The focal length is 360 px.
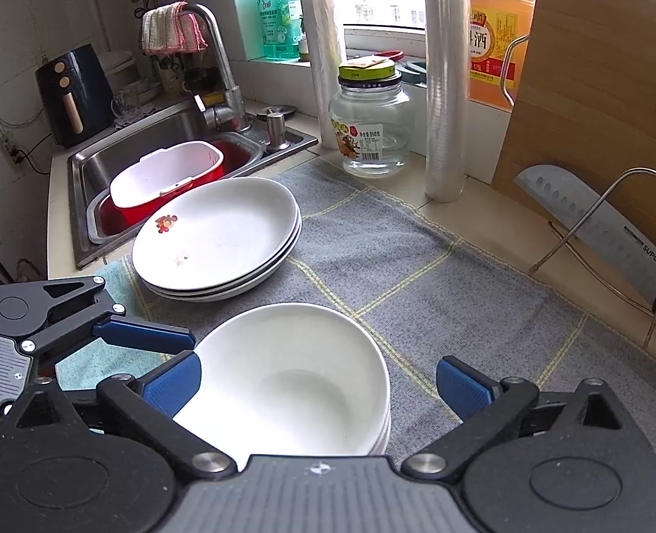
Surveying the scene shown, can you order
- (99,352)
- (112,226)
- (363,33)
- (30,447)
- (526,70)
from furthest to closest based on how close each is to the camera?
(363,33)
(112,226)
(99,352)
(526,70)
(30,447)

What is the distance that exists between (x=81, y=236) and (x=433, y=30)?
571 mm

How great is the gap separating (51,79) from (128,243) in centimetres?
82.7

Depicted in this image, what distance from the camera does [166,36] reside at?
557 mm

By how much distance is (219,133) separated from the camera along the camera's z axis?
0.702 meters

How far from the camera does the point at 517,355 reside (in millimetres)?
266

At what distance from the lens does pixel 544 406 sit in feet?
0.259

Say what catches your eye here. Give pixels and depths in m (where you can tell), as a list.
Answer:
- cutting board (627, 97)
- knife (598, 230): 0.257 m
- steel sink (102, 171): 0.865 m

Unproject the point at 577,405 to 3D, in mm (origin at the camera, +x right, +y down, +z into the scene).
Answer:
(63, 34, 71)

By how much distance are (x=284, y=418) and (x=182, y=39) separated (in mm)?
720

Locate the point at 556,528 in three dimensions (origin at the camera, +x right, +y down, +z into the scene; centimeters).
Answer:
(3.2, 3.6, 3.3)

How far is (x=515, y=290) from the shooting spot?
314 millimetres

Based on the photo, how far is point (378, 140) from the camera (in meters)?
0.445

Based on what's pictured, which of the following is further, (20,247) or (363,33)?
(20,247)

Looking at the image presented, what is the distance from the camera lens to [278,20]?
25.55 inches

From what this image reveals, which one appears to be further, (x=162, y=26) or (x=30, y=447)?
(x=162, y=26)

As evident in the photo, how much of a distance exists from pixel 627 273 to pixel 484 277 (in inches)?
5.69

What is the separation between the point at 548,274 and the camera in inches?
12.64
